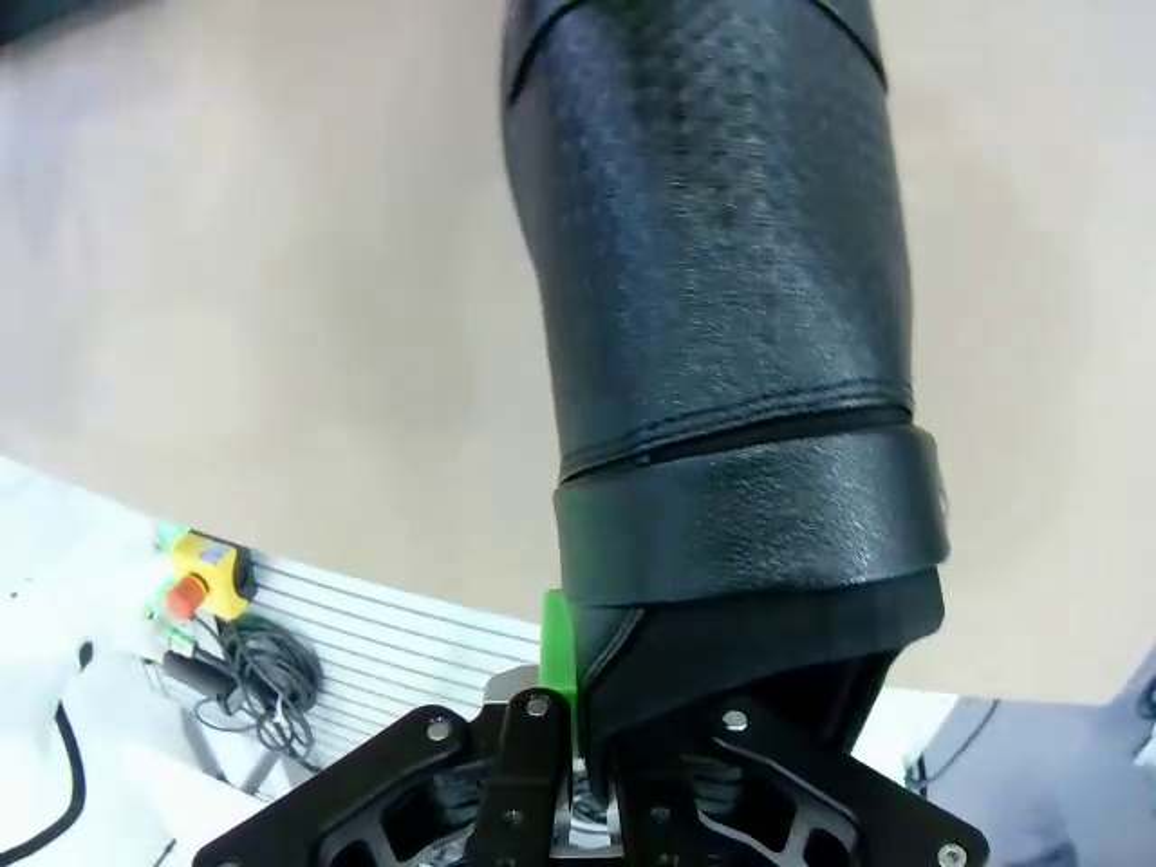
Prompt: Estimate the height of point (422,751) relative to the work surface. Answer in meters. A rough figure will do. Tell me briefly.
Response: Its height is 0.26 meters.

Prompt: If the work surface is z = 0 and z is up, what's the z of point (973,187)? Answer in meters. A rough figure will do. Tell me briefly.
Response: It's 0.00 meters up.

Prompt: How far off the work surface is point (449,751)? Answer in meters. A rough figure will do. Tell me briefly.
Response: Its height is 0.26 meters.

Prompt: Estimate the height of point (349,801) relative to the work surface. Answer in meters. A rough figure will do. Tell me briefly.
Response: It's 0.27 meters up.

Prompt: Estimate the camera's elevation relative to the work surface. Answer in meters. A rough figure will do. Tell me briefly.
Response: The camera is at 0.31 meters.

